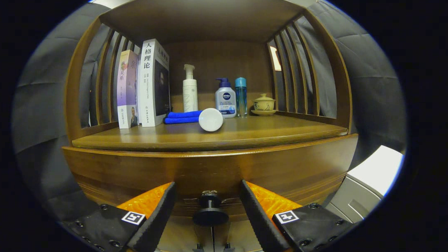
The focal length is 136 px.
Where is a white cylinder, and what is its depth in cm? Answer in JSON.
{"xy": [210, 119], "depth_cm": 20.3}
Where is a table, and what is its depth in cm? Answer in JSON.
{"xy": [256, 135], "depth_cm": 16.7}
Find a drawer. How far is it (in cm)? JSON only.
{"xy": [207, 175], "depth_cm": 13.9}
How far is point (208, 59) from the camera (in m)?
0.458
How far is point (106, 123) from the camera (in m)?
0.274
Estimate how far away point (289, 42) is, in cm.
29.5
